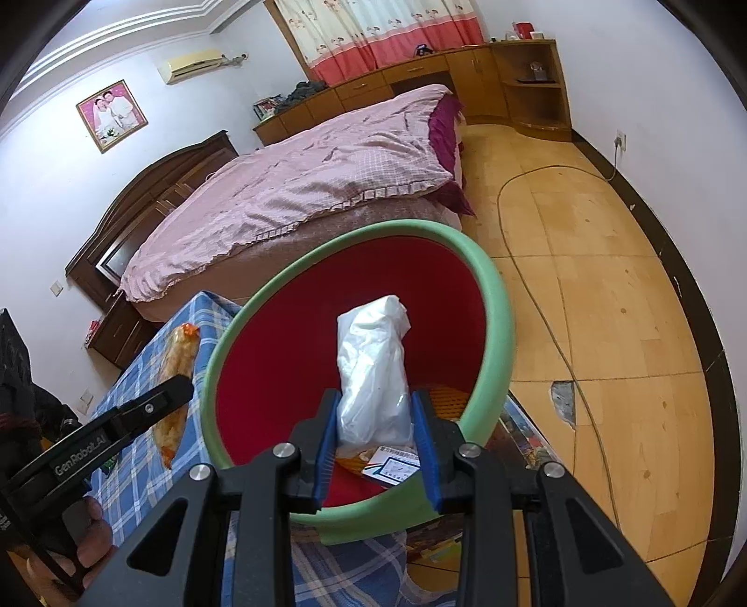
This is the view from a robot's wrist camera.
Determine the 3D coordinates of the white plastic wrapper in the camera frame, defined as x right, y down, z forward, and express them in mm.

(0, 32, 111)

